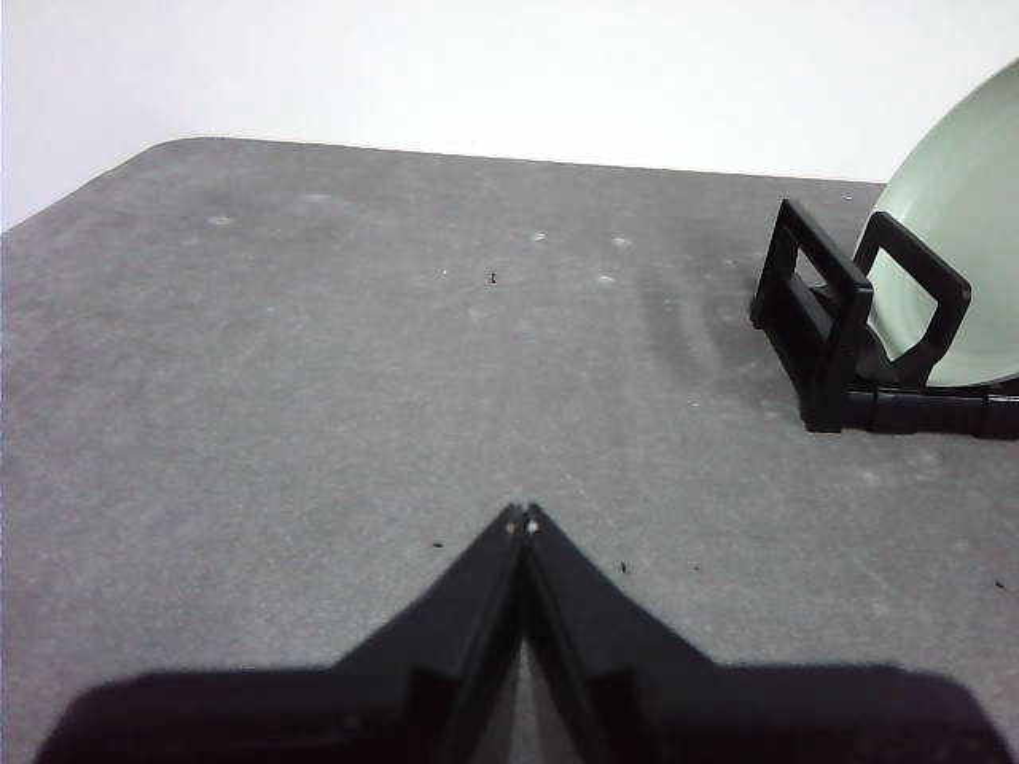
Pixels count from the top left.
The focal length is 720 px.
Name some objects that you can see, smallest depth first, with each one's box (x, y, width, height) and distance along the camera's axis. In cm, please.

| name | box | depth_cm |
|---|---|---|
| black dish rack | [750, 199, 269, 240] | 38.7 |
| pale green plate | [869, 59, 150, 328] | 41.6 |

